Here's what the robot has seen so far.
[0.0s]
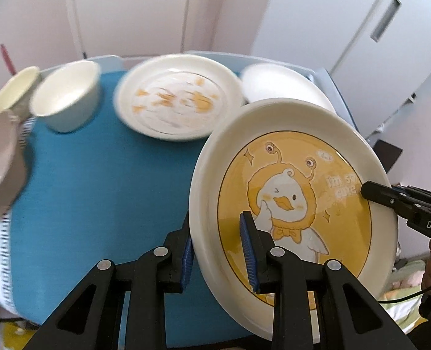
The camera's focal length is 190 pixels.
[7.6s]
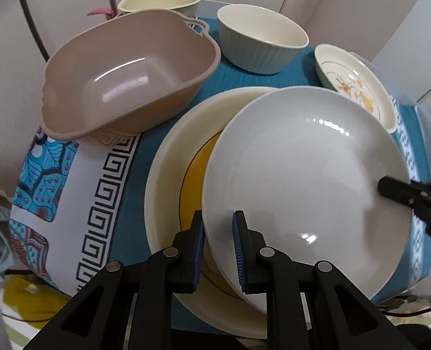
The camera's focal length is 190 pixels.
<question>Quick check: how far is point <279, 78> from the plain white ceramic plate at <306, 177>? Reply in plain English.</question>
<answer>Point <279, 78> and the plain white ceramic plate at <306, 177> are 6.8in apart.</answer>
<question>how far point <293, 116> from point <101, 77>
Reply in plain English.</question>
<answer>From point <293, 116> to point <101, 77> it is 9.8in.</answer>
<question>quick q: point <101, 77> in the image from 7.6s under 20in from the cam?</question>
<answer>yes</answer>
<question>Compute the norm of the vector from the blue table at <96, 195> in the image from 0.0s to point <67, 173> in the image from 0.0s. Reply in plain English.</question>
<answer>Measured point to point, the blue table at <96, 195> in the image from 0.0s and point <67, 173> in the image from 0.0s are 2.5in apart.</answer>
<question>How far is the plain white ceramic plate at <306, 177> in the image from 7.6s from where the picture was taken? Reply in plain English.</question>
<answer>Looking through the camera, the plain white ceramic plate at <306, 177> in the image from 7.6s is about 6.1in away.</answer>
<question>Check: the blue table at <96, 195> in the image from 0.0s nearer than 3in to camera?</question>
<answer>no</answer>
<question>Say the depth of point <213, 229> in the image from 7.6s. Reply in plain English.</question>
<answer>Point <213, 229> in the image from 7.6s lies at roughly 4.3in from the camera.</answer>
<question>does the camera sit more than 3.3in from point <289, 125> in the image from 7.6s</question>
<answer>yes</answer>
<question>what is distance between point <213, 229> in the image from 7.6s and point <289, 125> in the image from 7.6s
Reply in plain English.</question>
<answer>As the crow flies, point <213, 229> in the image from 7.6s to point <289, 125> in the image from 7.6s is 4.4in.</answer>
